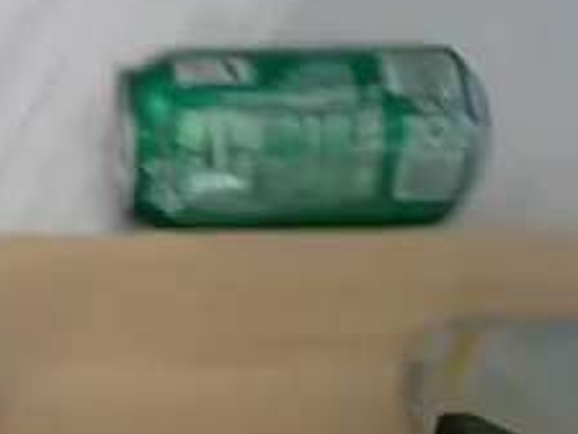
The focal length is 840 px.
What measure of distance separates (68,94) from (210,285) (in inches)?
4.08

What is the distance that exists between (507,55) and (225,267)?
0.16m

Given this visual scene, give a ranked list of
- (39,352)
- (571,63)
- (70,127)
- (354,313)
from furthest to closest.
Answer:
(571,63), (70,127), (354,313), (39,352)

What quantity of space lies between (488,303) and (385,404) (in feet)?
0.17

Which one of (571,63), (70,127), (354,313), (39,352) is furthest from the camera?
(571,63)

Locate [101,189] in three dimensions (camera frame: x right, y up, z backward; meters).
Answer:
(-0.074, 0.011, -0.328)

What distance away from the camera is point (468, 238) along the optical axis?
0.31 metres

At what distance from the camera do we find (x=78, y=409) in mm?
270

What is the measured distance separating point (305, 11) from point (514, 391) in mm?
191

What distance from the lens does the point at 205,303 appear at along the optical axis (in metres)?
0.29

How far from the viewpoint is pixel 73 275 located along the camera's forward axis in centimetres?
27.7

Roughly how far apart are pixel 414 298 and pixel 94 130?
138 millimetres

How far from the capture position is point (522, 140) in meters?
0.38

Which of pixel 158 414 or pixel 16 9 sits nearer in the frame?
pixel 158 414

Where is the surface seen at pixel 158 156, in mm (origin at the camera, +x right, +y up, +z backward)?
(-43, 20, -273)

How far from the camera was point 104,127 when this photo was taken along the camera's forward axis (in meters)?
0.33

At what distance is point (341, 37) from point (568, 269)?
12.6 centimetres

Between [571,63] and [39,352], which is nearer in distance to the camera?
[39,352]

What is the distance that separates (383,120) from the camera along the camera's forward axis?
0.950 feet

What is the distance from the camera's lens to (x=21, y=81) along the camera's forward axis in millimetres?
326

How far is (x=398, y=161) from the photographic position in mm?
292

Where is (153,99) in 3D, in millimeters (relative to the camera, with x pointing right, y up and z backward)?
(-45, 38, -275)
